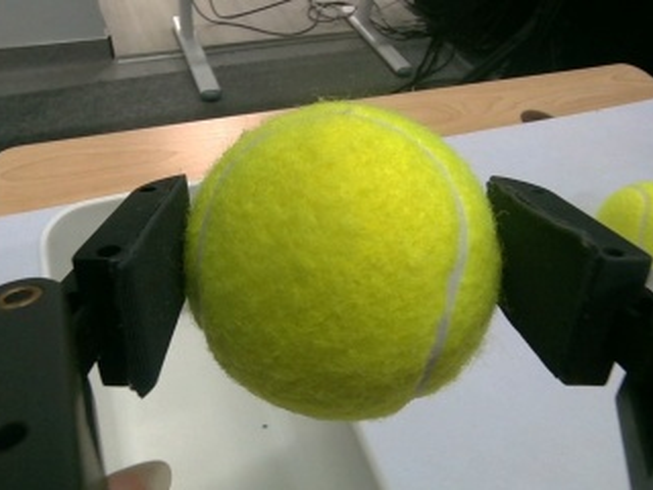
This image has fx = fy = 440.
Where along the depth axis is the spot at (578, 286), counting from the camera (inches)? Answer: 3 inches
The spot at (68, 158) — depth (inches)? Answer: 14 inches
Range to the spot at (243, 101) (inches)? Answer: 61 inches
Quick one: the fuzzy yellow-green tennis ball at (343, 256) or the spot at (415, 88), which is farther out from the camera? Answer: the spot at (415, 88)
